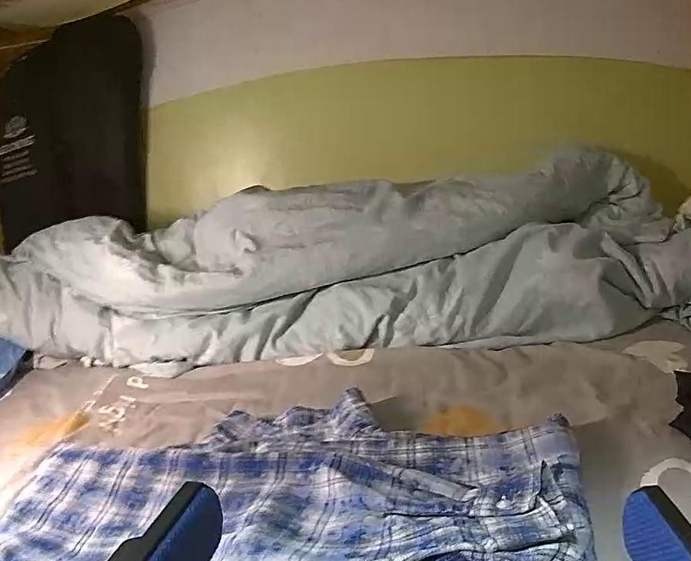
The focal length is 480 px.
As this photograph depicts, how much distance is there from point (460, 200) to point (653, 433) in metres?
0.504

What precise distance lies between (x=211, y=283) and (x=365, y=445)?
41.6cm

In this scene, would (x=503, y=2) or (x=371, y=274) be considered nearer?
(x=371, y=274)

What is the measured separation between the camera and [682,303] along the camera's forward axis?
71.1 cm

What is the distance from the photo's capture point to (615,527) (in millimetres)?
282

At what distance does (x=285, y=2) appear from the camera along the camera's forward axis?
104.0cm

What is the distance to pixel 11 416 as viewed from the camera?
2.159 feet

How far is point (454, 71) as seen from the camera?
1.032 m

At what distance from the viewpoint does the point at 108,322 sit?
0.826 metres

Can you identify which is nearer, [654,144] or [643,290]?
[643,290]

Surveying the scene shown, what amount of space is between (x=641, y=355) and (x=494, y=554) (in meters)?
0.491

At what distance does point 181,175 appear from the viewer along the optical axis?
1145mm

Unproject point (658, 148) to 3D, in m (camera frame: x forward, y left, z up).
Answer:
(1.000, -0.773, 0.368)

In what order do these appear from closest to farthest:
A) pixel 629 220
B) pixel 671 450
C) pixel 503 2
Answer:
1. pixel 671 450
2. pixel 629 220
3. pixel 503 2

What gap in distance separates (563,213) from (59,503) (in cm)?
89.5

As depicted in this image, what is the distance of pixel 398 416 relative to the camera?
537 mm

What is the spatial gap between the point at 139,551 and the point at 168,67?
1.262 meters

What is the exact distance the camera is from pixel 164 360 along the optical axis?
30.06 inches

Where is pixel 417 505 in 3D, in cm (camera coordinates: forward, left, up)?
(33.1, -5.2, -17.0)

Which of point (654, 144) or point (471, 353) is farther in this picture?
point (654, 144)

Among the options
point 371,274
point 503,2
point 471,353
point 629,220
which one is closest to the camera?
point 471,353

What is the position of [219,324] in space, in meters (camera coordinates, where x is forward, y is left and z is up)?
(0.758, 0.205, -0.067)

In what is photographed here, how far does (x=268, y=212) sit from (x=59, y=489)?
0.553 metres
